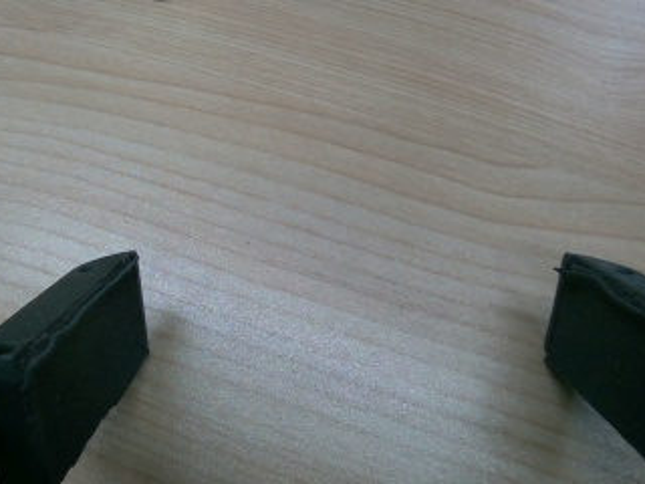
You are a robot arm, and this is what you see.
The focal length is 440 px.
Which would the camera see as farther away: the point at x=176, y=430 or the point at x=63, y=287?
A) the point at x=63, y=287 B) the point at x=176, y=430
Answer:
B
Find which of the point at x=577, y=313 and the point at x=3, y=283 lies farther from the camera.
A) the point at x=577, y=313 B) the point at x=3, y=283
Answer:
B
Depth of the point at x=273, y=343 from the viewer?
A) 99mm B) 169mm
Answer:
A
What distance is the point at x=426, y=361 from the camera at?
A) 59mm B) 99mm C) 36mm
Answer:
B
